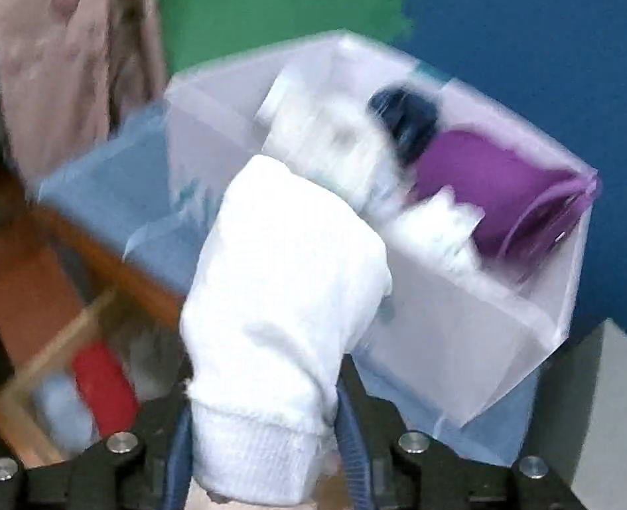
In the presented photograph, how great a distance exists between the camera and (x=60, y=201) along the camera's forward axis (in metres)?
0.314

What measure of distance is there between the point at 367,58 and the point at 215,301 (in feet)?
1.242

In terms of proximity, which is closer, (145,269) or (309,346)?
(309,346)

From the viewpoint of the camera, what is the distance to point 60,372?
0.396 metres

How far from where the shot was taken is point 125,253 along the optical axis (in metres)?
0.294

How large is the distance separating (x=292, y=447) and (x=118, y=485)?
0.044 meters

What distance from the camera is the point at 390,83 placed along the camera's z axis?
0.394 m

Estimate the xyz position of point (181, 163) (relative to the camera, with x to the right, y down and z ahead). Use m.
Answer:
(-0.105, -0.074, 0.308)

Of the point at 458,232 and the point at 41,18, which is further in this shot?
the point at 41,18

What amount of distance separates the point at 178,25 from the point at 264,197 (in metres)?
0.801

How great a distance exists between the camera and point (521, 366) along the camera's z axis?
199 millimetres

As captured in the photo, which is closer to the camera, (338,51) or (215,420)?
(215,420)

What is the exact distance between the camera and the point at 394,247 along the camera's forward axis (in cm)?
21.4

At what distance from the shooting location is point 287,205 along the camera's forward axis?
0.337ft

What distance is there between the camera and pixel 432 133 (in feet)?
1.158

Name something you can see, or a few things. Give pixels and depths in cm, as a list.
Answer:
- white XINCCI box (460, 328): 21.8 cm

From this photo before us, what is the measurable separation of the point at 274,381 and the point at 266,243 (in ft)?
0.109

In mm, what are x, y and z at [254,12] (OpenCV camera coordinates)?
(-92, -421, 609)
